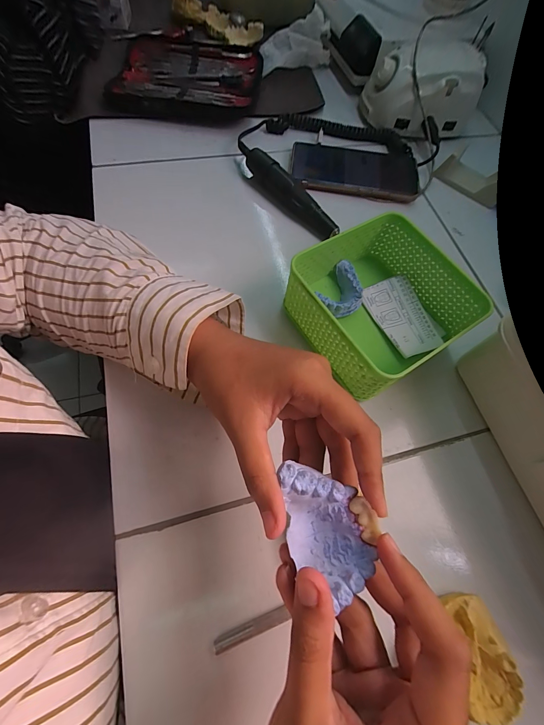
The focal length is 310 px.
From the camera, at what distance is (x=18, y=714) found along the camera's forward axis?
132 millimetres

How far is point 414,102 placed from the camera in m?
0.40

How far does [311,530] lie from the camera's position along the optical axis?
0.16 m

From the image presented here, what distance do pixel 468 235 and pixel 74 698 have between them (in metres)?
0.52

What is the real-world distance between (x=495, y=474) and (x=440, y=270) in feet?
0.66

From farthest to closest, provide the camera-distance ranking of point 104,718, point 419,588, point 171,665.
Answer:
point 171,665
point 104,718
point 419,588

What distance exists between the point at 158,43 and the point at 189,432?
1.943ft

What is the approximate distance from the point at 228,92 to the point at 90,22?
204 mm

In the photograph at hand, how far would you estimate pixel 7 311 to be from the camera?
0.719 feet

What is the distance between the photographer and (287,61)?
1.488 ft

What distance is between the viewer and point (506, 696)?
0.19 m

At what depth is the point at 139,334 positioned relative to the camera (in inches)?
7.83

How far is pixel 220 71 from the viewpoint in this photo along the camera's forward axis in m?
0.44

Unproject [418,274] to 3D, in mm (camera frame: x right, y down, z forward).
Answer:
(143, -87, 301)

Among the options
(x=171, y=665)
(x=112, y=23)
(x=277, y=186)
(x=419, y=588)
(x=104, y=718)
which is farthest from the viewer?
(x=112, y=23)

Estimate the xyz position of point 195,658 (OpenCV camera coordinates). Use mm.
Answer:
(-49, 189, 196)

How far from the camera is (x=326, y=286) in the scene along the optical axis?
0.32m

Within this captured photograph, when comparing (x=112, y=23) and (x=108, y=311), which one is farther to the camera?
(x=112, y=23)

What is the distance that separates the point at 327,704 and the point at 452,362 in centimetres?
27.5

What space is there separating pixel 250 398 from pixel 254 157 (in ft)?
1.10

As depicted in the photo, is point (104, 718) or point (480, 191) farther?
point (480, 191)

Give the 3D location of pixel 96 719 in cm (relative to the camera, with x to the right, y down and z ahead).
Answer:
(-9.1, 18.5, 15.9)

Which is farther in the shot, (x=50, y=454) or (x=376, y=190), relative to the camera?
(x=376, y=190)
